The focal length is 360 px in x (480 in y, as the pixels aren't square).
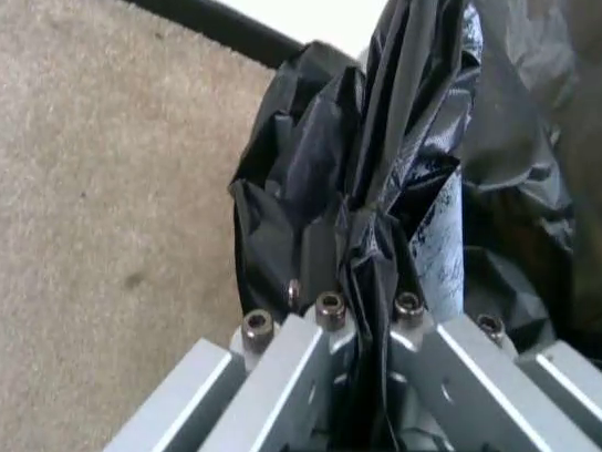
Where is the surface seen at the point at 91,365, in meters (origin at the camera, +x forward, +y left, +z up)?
(0.356, 0.203, -0.101)

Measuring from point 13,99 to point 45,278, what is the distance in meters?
0.17

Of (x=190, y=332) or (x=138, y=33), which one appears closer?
(x=190, y=332)

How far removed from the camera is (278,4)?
0.52 metres

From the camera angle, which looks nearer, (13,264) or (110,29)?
(13,264)

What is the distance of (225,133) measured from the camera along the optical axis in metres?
0.51

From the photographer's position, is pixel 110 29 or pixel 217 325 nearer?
pixel 217 325

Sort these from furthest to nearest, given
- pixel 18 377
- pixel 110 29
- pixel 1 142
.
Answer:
pixel 110 29 → pixel 1 142 → pixel 18 377

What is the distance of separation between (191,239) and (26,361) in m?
0.18

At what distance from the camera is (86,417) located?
0.34 meters

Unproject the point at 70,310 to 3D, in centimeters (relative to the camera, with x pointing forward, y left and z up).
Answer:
(36.4, 22.8, -6.3)

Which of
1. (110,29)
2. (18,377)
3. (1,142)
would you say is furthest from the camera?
(110,29)

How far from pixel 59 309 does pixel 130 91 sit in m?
0.22

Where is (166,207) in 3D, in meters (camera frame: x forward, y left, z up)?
(0.440, 0.162, 0.017)

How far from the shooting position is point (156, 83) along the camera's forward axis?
0.49m

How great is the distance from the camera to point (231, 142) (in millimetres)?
511

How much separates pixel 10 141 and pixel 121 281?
16.6 cm

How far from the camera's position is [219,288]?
432 mm

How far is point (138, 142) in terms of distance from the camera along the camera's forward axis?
0.45m

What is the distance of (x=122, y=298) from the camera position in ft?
1.27

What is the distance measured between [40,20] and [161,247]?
0.27m

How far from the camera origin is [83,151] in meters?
0.42
